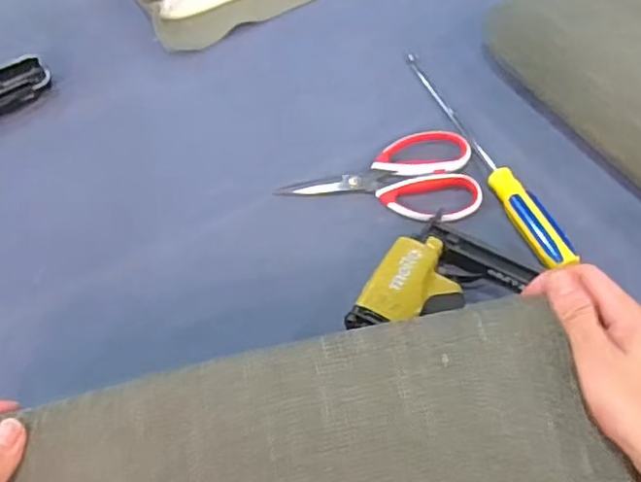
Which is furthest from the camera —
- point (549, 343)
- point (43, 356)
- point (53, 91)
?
point (53, 91)

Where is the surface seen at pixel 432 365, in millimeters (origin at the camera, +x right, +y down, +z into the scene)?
(74, 82, 413)

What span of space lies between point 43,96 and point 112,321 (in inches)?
10.58

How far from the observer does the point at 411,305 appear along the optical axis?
49.4 cm

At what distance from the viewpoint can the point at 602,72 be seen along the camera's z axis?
592mm

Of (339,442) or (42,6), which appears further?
(42,6)

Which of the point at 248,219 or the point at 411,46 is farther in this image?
the point at 411,46

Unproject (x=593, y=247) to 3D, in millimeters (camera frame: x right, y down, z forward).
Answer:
(245, 6, 564)

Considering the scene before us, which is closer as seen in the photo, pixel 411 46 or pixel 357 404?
pixel 357 404

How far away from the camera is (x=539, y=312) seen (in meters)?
0.436

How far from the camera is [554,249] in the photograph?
0.532m

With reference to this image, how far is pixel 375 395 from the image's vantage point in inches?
15.90

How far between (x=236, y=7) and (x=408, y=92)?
0.756ft

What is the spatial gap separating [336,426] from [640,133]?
1.272 ft

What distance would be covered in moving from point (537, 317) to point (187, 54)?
467mm

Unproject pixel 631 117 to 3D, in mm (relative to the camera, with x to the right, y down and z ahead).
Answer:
(283, -113, 572)

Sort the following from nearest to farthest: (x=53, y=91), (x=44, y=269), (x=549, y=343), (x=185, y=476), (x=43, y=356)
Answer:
(x=185, y=476) < (x=549, y=343) < (x=43, y=356) < (x=44, y=269) < (x=53, y=91)

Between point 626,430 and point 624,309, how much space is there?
0.259 feet

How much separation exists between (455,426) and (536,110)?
0.376 meters

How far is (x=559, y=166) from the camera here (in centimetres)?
61.7

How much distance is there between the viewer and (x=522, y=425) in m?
0.408

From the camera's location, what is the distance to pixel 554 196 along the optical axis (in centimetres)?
59.8

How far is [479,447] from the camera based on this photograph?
0.402 m
